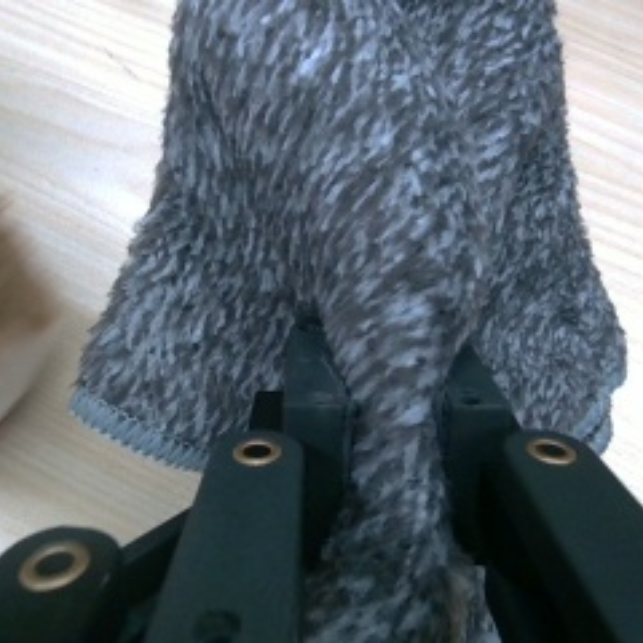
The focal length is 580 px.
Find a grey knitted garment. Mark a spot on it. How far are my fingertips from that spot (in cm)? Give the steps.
Where the fingertips would meet: at (366, 355), depth ≈ 11.2 cm
Grey knitted garment: at (365, 199), depth ≈ 8.5 cm
Forward = object depth - fingertip depth = 8.5 - 11.2 = -2.7 cm
Right of the fingertips ≈ -0.2 cm
Down from the fingertips ≈ -2.4 cm
Straight-line distance = √(forward² + right² + down²) = √((-2.7)² + (-0.2)² + (-2.4)²) = 3.6 cm
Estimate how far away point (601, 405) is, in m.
0.13
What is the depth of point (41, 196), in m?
0.23
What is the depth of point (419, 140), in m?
0.09
